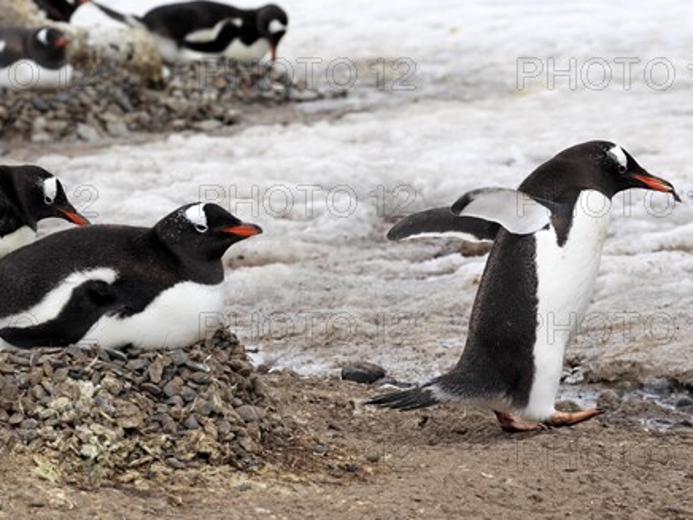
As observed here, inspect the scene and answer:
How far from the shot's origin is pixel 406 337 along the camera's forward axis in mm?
14431

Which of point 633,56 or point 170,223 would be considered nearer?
point 170,223

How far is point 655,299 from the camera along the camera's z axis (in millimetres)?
14756

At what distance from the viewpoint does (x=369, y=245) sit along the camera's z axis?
56.5 ft

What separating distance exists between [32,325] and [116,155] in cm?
1008

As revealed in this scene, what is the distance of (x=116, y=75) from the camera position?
23.4 meters

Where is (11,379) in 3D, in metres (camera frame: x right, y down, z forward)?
(-0.96, 0.34, 9.79)

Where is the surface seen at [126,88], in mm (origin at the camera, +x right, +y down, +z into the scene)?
(-1499, -1169, 23280)

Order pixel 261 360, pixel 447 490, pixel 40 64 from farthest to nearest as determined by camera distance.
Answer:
pixel 40 64
pixel 261 360
pixel 447 490

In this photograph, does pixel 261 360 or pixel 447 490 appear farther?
pixel 261 360

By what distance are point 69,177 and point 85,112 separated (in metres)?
3.06

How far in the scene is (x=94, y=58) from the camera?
23.6m

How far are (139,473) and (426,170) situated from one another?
10013 mm

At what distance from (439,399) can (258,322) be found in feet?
11.8

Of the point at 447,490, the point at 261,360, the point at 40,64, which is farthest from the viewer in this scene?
the point at 40,64

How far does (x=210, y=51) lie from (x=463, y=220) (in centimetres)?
1424

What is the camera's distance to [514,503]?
9.83 m

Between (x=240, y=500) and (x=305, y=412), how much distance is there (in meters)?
2.65

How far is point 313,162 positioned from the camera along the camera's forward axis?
1990 centimetres

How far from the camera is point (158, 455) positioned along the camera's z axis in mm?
9699

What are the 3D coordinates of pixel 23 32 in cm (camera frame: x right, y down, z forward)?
(-215, -151, 2270)

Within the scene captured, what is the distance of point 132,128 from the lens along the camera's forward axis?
2223 centimetres
